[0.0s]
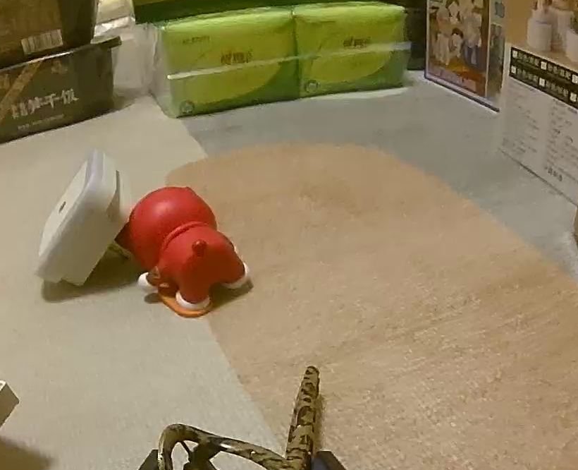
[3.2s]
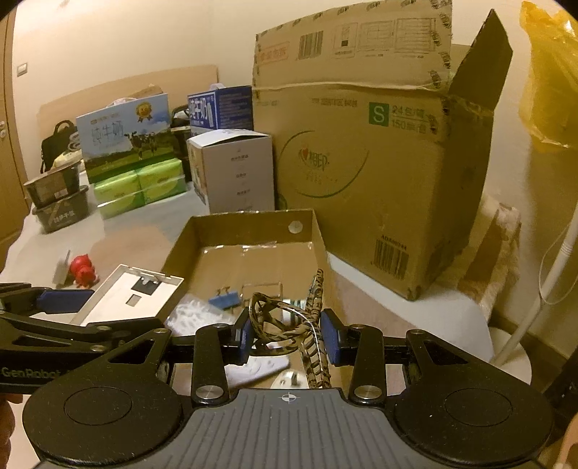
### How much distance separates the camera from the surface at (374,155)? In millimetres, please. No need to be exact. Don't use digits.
Three hundred seven millimetres

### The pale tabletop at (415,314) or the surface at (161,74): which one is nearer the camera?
The pale tabletop at (415,314)

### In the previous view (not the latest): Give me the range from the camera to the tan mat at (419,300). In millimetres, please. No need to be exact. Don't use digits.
Two hundred forty-three millimetres

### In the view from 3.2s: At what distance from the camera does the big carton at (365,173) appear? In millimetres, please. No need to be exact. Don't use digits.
Three hundred thirty millimetres

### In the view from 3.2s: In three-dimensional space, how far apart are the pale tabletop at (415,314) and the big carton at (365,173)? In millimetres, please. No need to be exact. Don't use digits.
One hundred ninety-seven millimetres

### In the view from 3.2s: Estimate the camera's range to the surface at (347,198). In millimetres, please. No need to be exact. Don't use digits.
Three hundred seventy-four millimetres

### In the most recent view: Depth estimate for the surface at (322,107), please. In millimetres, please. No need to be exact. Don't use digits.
Three hundred forty-one millimetres

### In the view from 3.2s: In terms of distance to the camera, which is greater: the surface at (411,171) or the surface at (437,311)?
The surface at (437,311)

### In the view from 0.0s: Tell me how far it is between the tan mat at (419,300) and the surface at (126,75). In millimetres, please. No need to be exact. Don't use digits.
Five hundred twenty-two millimetres

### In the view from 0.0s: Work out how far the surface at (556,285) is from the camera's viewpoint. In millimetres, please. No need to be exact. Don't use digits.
Two hundred fifty-one millimetres

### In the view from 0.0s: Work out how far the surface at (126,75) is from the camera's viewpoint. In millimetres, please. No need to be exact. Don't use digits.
Six hundred twenty-nine millimetres

